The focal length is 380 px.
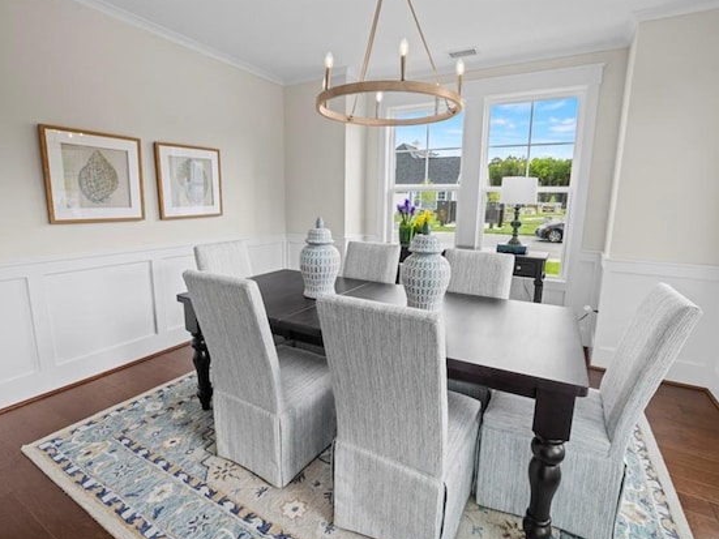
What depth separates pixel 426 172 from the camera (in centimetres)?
401

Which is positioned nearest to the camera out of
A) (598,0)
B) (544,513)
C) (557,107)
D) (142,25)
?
(544,513)

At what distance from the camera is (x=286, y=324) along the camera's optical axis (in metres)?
1.78

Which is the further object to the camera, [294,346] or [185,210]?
[185,210]

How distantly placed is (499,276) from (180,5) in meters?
2.78

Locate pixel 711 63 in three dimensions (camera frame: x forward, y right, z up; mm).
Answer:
(2419, 2272, 1329)

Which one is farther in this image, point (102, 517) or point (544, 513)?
point (102, 517)

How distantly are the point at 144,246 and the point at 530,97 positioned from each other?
3.57 metres

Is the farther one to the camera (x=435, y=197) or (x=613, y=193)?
(x=435, y=197)

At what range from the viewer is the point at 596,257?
3260 millimetres

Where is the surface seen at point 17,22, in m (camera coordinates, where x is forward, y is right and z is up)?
(2.24, -1.99, 1.44)

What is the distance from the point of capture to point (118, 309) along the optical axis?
9.65ft

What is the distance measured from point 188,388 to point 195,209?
5.22ft

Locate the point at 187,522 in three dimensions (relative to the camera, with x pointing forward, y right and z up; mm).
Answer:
(1586, -713, -1050)

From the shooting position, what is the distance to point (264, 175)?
13.4ft

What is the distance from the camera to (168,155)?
10.3 feet

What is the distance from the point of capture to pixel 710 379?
2.67 m

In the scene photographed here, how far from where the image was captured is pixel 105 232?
2.80 metres

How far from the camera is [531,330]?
5.52ft

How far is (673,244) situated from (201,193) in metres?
3.78

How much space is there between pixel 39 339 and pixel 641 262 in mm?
4202

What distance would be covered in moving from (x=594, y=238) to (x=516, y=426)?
94.6 inches

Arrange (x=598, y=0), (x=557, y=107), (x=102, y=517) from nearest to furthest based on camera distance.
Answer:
(x=102, y=517) → (x=598, y=0) → (x=557, y=107)
